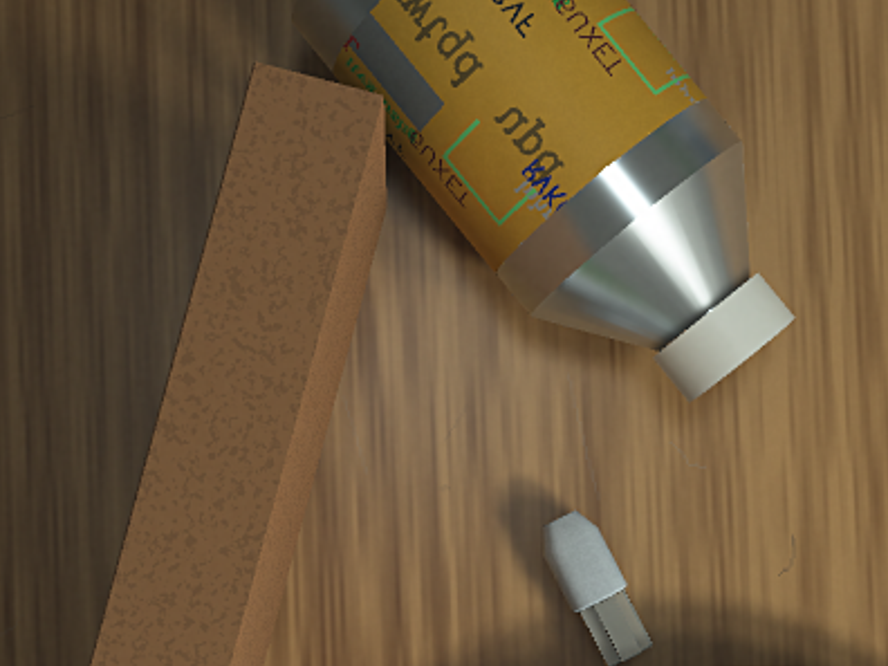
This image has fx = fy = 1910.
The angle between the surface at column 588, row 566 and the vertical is 89 degrees.
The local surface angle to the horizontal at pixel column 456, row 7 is 11 degrees.
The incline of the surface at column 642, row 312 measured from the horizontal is 54 degrees.
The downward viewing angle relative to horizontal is 83 degrees.
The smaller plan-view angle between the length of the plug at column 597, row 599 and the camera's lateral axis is 63 degrees.
